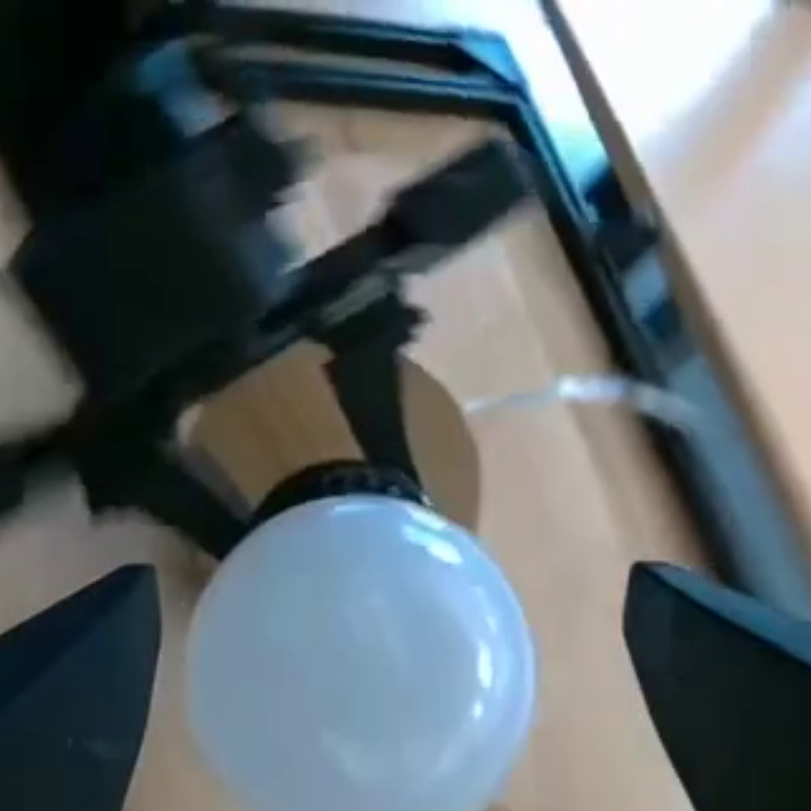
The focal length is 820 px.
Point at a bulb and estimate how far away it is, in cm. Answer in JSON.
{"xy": [360, 640], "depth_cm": 14.2}
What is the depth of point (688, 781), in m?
0.092
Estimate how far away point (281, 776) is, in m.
0.135
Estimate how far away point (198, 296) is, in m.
0.154
